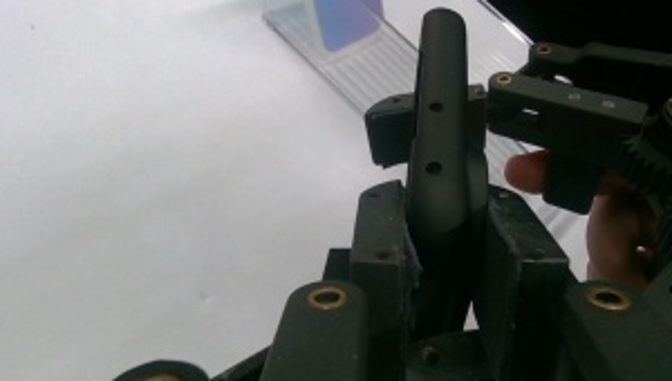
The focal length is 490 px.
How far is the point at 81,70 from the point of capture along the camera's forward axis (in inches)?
12.16

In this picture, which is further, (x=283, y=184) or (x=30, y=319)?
(x=283, y=184)

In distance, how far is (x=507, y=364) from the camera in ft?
0.254

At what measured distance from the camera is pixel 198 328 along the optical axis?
0.788 ft

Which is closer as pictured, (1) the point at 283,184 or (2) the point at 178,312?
(2) the point at 178,312

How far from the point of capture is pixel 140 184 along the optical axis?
0.276 metres

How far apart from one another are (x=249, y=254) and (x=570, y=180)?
171 mm

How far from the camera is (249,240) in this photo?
0.273 metres

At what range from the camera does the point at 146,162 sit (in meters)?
0.285

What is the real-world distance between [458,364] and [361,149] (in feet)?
0.821

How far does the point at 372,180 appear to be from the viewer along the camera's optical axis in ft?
1.050

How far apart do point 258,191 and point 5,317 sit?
132 mm

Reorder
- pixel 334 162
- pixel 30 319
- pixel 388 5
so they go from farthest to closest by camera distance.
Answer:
pixel 388 5 > pixel 334 162 > pixel 30 319

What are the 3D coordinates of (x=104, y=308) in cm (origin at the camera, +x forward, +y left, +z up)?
(23.5, 10.7, -5.5)

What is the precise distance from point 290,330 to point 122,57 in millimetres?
305

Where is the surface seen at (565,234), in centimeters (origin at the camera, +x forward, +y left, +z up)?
(34.2, -17.0, -3.2)

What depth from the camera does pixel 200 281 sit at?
9.97 inches

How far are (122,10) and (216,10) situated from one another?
0.202 ft

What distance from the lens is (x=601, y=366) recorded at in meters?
0.053

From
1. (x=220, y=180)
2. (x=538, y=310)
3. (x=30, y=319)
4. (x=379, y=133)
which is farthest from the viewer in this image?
(x=220, y=180)

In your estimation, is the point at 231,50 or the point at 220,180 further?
the point at 231,50

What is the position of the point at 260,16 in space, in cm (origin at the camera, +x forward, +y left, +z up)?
(38.0, 5.5, 13.0)

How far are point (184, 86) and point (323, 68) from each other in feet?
0.326
